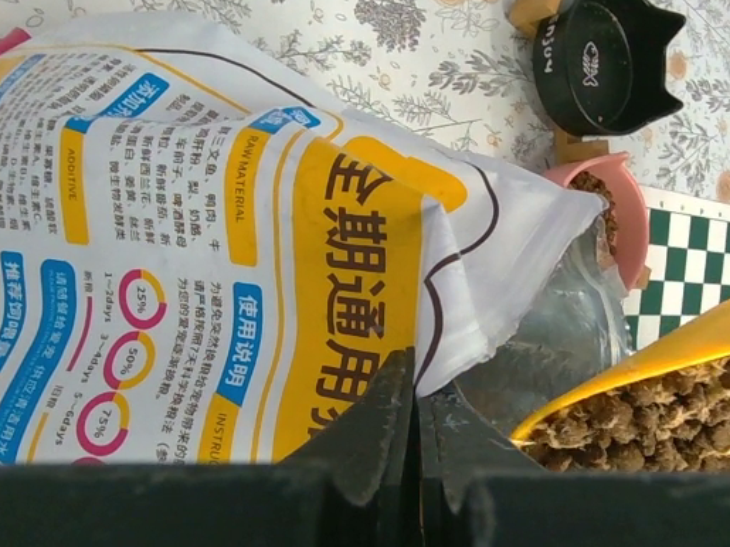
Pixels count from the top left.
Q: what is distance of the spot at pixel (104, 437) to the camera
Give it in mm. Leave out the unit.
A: 179
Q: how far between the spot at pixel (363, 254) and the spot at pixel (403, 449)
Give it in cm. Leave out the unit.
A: 6.8
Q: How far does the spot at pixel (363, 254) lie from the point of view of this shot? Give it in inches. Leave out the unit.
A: 5.8
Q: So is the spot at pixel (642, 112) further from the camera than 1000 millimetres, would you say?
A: no
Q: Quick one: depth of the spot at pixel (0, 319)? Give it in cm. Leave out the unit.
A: 21.0
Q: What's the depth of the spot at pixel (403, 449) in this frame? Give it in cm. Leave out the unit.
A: 8.6
